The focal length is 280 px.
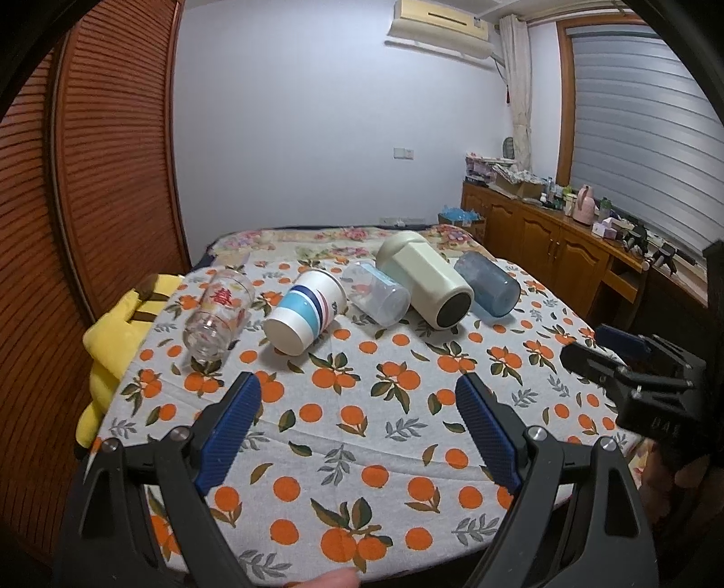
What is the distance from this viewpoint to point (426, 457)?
7.76 inches

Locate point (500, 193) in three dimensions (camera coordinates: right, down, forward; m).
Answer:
(1.044, -0.793, 1.765)

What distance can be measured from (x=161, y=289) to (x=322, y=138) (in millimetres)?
1829

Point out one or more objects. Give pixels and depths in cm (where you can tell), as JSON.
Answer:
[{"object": "small clear plastic cup", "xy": [376, 294]}, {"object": "cream tumbler", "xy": [426, 285], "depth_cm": 32.6}, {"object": "yellow plush toy", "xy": [116, 335]}, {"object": "blue-grey cup", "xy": [488, 284], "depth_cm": 36.5}, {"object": "striped paper cup", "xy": [306, 312], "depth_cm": 28.1}, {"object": "wooden sideboard", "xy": [557, 253], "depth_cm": 132.5}]

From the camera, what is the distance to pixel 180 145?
1625 mm

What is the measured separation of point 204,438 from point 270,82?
2329 millimetres

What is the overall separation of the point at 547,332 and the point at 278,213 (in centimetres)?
216.4

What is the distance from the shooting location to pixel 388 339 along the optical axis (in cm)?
32.7

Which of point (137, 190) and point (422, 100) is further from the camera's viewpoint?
point (422, 100)

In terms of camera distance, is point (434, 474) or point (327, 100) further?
point (327, 100)

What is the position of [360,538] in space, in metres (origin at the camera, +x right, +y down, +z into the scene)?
(0.001, 0.162, 0.139)

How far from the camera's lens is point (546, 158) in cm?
162.9

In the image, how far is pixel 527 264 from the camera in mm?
1590

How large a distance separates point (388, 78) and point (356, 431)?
7.827 feet

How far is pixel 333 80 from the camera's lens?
1.63m

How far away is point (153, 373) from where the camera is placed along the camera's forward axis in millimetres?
242

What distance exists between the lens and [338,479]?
0.587 feet

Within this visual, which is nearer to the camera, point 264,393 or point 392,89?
point 264,393
